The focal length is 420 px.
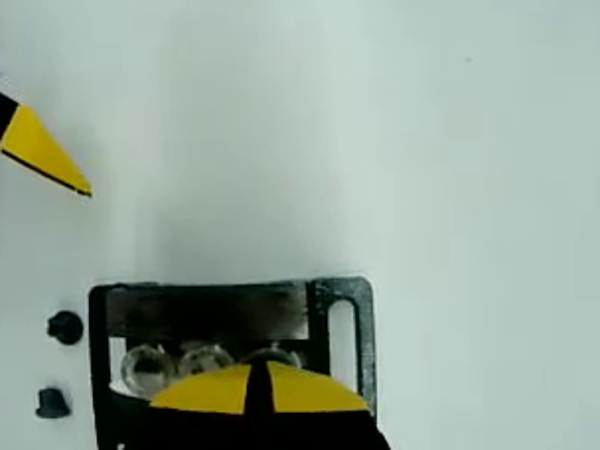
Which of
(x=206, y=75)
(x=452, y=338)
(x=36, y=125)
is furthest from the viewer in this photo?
(x=206, y=75)

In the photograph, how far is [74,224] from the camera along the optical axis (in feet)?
0.66

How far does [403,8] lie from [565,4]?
130 millimetres

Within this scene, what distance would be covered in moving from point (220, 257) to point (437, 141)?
12.5 cm

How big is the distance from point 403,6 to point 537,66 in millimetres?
92

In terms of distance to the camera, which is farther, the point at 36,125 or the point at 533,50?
the point at 533,50

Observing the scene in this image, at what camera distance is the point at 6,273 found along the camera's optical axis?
0.20 meters

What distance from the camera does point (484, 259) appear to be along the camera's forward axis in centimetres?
19.7

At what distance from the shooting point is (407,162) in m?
0.20

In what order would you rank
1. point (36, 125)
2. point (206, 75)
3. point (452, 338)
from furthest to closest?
point (206, 75)
point (452, 338)
point (36, 125)

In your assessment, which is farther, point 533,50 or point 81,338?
point 533,50

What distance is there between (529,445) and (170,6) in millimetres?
331

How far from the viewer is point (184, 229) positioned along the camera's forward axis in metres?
0.20

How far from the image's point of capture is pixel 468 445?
0.18 meters

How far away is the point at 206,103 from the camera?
21.1cm

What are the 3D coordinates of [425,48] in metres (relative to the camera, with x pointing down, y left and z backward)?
(-0.097, -0.074, -0.215)

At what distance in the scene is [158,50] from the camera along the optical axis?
0.22 meters

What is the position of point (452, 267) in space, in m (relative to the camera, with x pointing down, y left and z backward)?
(0.022, -0.075, -0.197)

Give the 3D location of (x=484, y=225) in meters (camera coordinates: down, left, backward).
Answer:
(0.003, -0.094, -0.200)

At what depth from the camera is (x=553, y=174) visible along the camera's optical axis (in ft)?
0.67

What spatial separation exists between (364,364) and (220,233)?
9.3cm

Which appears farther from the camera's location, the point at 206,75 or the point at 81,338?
the point at 206,75

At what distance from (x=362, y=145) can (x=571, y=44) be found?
0.553 ft
